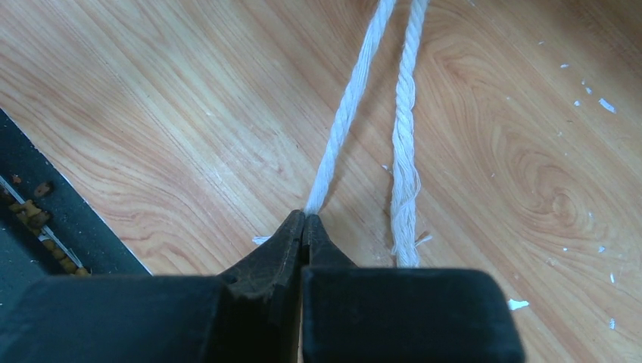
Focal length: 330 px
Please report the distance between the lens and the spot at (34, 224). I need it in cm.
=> 17.4 cm from the camera.
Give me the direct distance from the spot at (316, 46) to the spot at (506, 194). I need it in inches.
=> It comes to 4.4 in.
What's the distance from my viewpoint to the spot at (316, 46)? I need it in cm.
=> Roughly 15.1 cm from the viewpoint.
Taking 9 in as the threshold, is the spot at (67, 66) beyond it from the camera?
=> no
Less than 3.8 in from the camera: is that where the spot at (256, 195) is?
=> no
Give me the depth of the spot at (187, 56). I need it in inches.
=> About 6.0 in from the camera.
